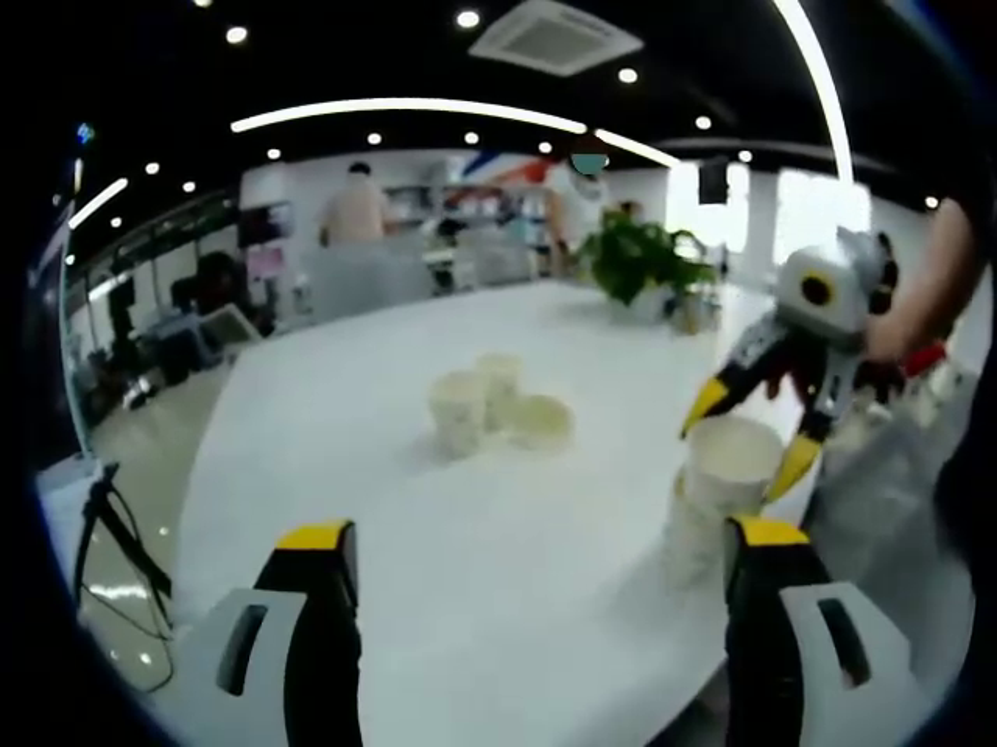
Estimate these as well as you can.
As the frame is displayed, does the cup sit down or up from the green plant?
A) up
B) down
B

In the photo, does the green plant lie right or left of the cup?
A) right
B) left
A

Given a 2 centimeters finger opening, is the cup narrow enough?
A) Yes
B) No
B

Does sliding the green plant across to the cup bring it closer to the camera or take it farther from the camera?
A) closer
B) farther
A

